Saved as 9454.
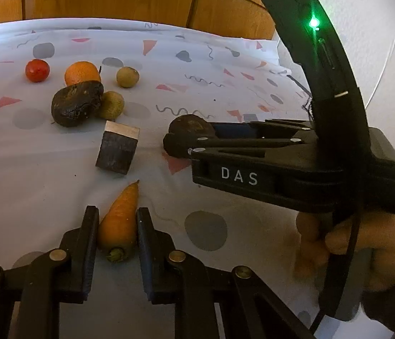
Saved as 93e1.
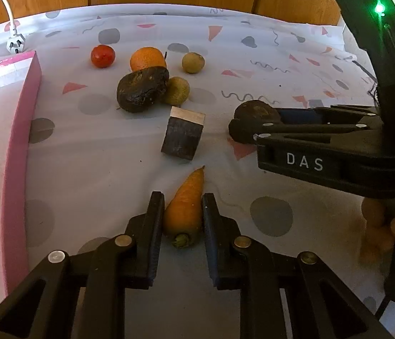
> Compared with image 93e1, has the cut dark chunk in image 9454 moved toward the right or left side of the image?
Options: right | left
left
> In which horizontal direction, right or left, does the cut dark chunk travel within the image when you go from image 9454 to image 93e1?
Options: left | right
right
